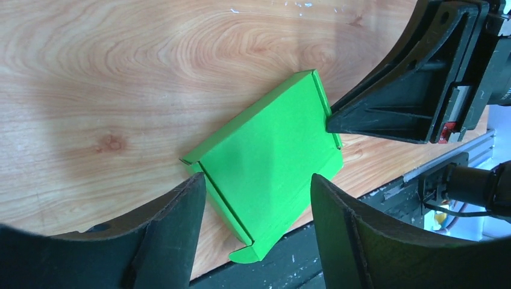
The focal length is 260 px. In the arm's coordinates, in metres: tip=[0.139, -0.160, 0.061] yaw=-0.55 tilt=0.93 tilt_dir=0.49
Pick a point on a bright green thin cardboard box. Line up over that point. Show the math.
Bright green thin cardboard box: pixel (260, 159)
Where the gripper would land: (229, 166)
Gap right in the image ≈ 0.025 m
Gap up in the image ≈ 0.003 m
Image right, in the arm's axes = (cos(yaw), sin(yaw)) = (cos(-0.55), sin(-0.55)) = (0.853, -0.523)
Image up, in the arm's axes = (-sin(yaw), cos(yaw)) = (0.523, 0.853)
Move = gap right × image right + gap up × image up = 0.025 × (0.853, -0.523) + 0.003 × (0.523, 0.853) = (0.023, -0.011) m
Target = tip + move = (0.139, -0.160) + (0.023, -0.011) = (0.162, -0.171) m
Distance to move = √(0.023² + (-0.011)²) = 0.025 m
Lined up to begin with (within 0.02 m)? 0.025 ≥ 0.02, so no
